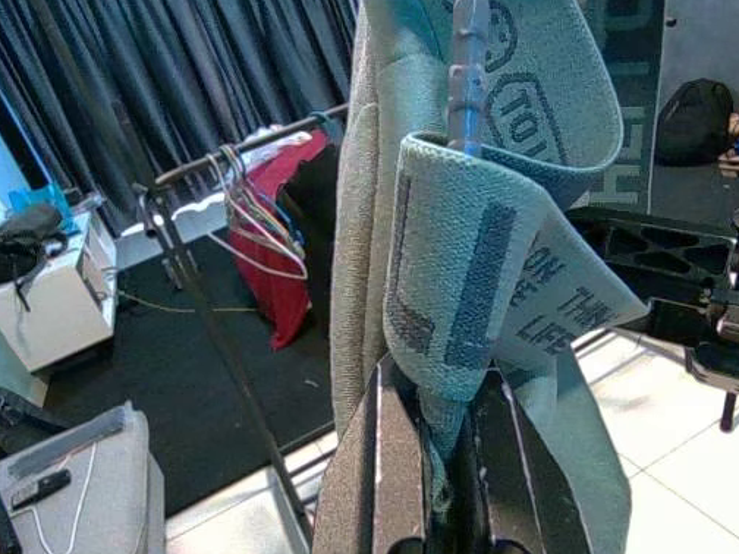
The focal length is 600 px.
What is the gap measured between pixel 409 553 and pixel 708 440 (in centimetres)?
133.1

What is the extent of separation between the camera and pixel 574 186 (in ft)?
0.313

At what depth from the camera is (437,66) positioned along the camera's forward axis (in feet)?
0.352

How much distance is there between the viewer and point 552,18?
0.349 feet

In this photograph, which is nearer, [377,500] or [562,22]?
[377,500]

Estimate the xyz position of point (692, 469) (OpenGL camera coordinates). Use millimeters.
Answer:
(622, -370, -1119)

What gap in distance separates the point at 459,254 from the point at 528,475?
0.028 metres

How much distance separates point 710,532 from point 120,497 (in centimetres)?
102.6

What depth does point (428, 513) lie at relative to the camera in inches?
2.67

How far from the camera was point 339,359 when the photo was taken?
0.112 meters

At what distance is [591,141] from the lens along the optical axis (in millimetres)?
109

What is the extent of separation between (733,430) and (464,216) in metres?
1.360

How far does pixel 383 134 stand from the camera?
0.109 metres

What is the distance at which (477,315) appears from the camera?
72 mm

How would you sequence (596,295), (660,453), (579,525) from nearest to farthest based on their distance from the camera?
1. (579,525)
2. (596,295)
3. (660,453)

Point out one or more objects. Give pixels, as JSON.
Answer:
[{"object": "pale blue hanger", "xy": [468, 54]}]

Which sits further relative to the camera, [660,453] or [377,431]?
[660,453]

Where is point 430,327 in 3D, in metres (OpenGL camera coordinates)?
(0.008, -0.006, -0.073)
